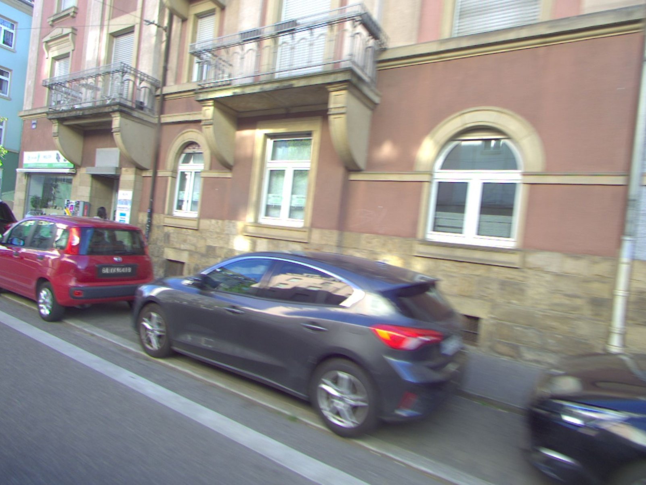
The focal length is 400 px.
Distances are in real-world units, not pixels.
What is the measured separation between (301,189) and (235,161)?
177 cm

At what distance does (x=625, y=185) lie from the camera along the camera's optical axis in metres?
5.54

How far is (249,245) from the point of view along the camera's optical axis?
8910mm

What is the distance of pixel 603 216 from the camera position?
223 inches

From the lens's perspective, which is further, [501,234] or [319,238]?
[319,238]

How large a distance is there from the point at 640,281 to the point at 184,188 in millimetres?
10540

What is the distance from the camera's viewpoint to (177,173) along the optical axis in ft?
36.6

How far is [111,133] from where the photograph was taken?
35.6ft

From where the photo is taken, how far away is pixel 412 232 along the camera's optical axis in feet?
23.6

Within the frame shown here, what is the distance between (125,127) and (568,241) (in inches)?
420

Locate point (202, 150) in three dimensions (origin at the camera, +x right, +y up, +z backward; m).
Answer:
(-3.11, 2.28, -10.40)

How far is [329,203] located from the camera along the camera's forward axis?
7880mm

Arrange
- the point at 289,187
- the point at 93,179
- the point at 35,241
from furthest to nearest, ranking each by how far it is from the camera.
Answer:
the point at 93,179 → the point at 289,187 → the point at 35,241

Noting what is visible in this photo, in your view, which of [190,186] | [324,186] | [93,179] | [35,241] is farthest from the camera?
[93,179]

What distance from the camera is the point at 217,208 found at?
9.98 metres

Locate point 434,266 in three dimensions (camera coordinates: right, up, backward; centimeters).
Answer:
(194, -41, -691)

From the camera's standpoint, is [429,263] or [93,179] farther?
[93,179]

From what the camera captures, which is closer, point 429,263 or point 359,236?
point 429,263

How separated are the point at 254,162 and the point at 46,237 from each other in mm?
4261

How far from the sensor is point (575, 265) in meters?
5.76

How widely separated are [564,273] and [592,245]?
20.6 inches

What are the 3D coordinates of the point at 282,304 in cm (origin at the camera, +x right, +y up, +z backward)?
(-38, -57, -380)

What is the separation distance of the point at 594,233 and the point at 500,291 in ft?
4.98
